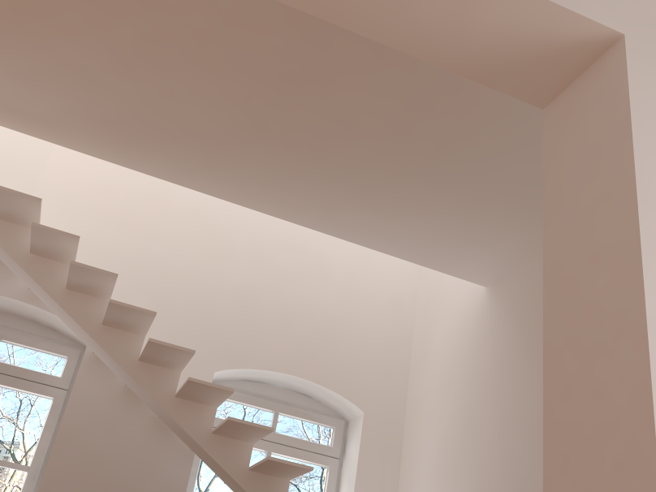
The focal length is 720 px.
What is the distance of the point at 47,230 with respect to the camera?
452cm

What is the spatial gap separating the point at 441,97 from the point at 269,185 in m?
1.42

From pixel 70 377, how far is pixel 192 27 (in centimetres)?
321

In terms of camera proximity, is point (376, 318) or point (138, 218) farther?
point (376, 318)

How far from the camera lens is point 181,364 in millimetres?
4768

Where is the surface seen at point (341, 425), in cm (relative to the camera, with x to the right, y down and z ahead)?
(12, 155, 625)

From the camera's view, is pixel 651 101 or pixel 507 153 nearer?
pixel 651 101

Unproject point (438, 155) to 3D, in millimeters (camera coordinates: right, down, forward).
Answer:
(641, -524, 4173)

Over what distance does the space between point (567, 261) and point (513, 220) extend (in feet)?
6.77

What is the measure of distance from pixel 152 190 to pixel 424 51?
147 inches

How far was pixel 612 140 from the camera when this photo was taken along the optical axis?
8.50 feet

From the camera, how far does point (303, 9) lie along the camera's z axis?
2.85m

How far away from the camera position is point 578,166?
2746mm

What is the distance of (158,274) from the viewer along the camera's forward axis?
5.86m

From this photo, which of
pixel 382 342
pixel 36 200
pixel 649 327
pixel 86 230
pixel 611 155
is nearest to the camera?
pixel 649 327

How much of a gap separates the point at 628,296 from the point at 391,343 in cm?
422

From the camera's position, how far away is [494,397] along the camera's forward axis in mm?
4919

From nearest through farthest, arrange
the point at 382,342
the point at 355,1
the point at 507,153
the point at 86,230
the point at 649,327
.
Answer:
1. the point at 649,327
2. the point at 355,1
3. the point at 507,153
4. the point at 86,230
5. the point at 382,342

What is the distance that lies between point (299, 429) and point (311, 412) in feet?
6.12

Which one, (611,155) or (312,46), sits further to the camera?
(312,46)

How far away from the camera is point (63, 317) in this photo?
16.1 feet

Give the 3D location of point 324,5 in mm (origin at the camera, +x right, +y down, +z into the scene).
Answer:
(-15, -944, 2815)

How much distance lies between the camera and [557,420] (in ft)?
7.87
